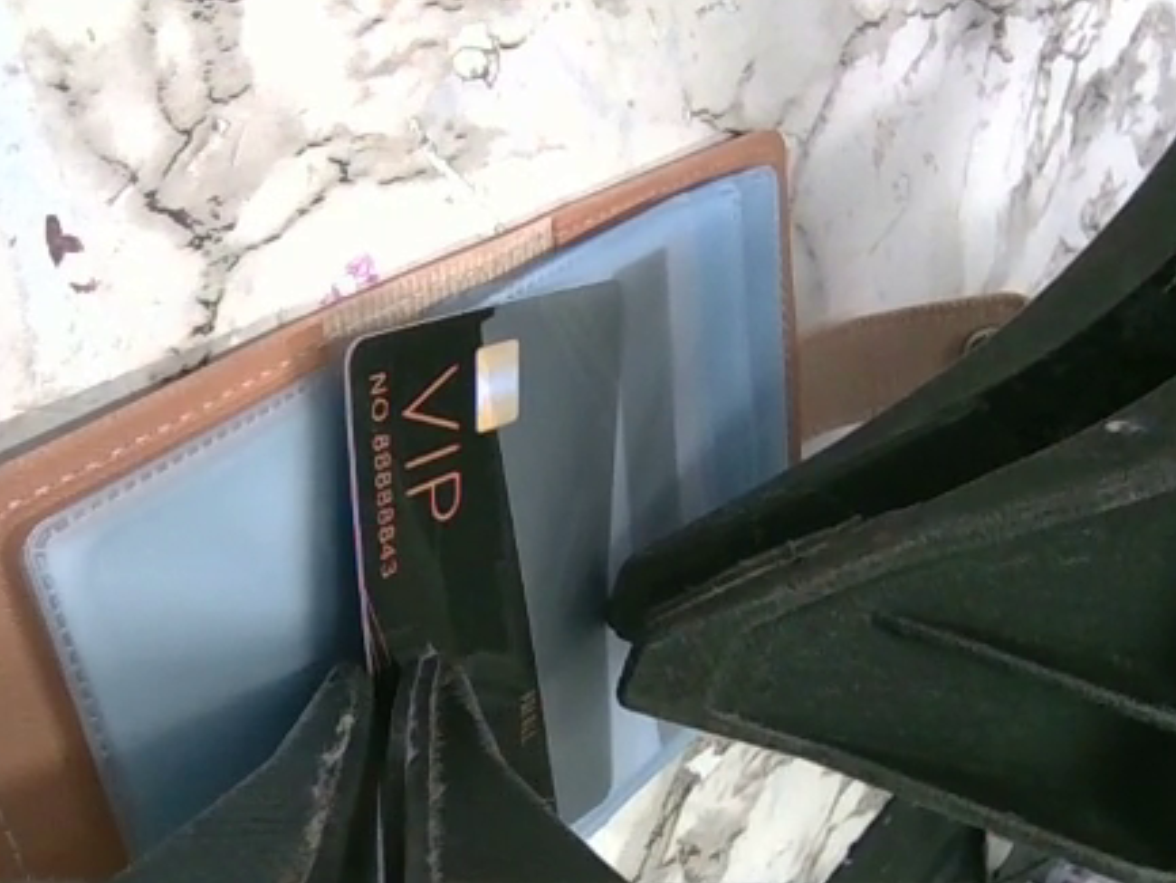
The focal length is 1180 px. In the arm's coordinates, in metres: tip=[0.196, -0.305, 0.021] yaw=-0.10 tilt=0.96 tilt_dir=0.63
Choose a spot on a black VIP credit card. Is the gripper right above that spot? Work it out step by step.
Black VIP credit card: pixel (482, 387)
Going straight down, the gripper lands at: (352, 668)
Offset right in the image: about 0.017 m
Offset up in the image: about 0.036 m
Image right, in the arm's axes = (cos(yaw), sin(yaw)) = (cos(-0.10), sin(-0.10)) = (0.995, -0.100)
Image up, in the arm's axes = (-sin(yaw), cos(yaw)) = (0.100, 0.995)
Move = offset right * image right + offset up * image up = 0.017 * (0.995, -0.100) + 0.036 * (0.100, 0.995) = (0.021, 0.034) m
Target = tip + move = (0.196, -0.305) + (0.021, 0.034) = (0.217, -0.271) m
Length of the move = sqrt(0.021^2 + 0.034^2) = 0.040 m
Lined up (within 0.02 m)? 0.040 >= 0.02, so no
